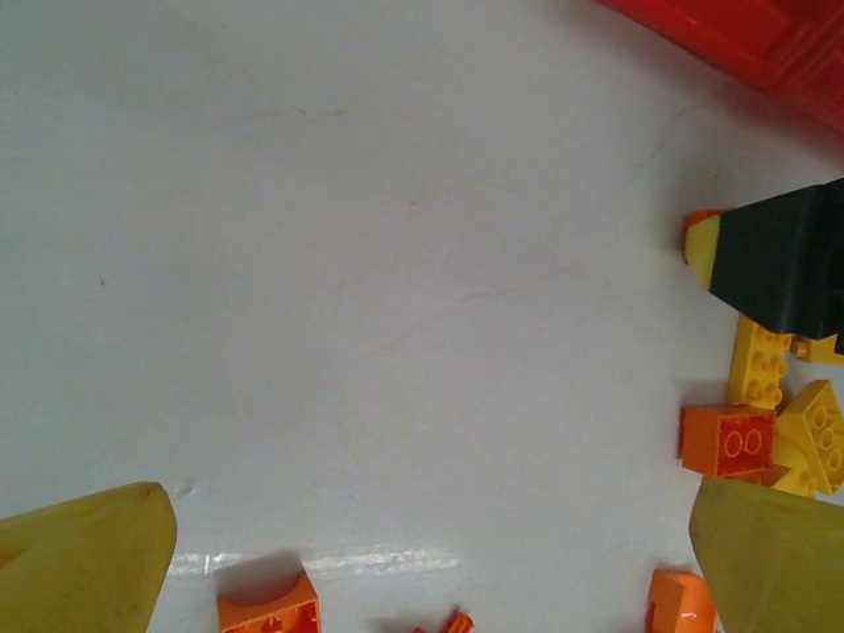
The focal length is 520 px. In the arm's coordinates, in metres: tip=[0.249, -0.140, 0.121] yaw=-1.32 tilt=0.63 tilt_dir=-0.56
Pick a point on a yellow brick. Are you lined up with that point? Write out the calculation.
Yellow brick: pixel (757, 369)
Where the gripper would land if lowered straight down: (295, 408)
Error right in the picture ~ 0.249 m
Error up in the picture ~ -0.004 m
Picture right, in the arm's axes = (cos(yaw), sin(yaw)) = (cos(-1.32), sin(-1.32)) = (0.248, -0.969)
Picture up, in the arm's axes = (-sin(yaw), cos(yaw)) = (0.969, 0.248)
Move = error right * picture right + error up * picture up = 0.249 * (0.248, -0.969) + (-0.004) * (0.969, 0.248) = (0.058, -0.242) m
Goal = tip + move = (0.249, -0.140) + (0.058, -0.242) = (0.307, -0.382) m
Distance to move = sqrt(0.058**2 + (-0.242)**2) = 0.249 m
Lined up (within 0.02 m)? 0.249 >= 0.02, so no
